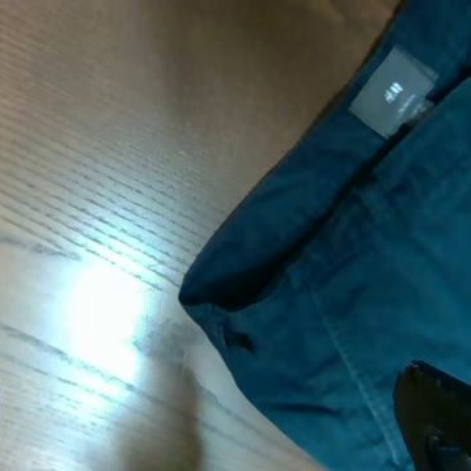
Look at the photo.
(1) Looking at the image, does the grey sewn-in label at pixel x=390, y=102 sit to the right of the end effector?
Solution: Yes.
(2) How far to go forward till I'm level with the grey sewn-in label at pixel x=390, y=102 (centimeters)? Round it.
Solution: 17 centimeters.
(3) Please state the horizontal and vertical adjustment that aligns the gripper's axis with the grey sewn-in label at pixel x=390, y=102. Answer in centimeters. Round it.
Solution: Right by 11 centimeters, then up by 4 centimeters.
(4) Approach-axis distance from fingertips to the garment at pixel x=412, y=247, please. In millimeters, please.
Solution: 157 millimeters.
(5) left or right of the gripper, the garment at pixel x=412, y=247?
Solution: Right.
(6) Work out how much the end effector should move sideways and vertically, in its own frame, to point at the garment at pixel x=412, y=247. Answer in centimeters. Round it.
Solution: Right by 13 centimeters, then down by 5 centimeters.
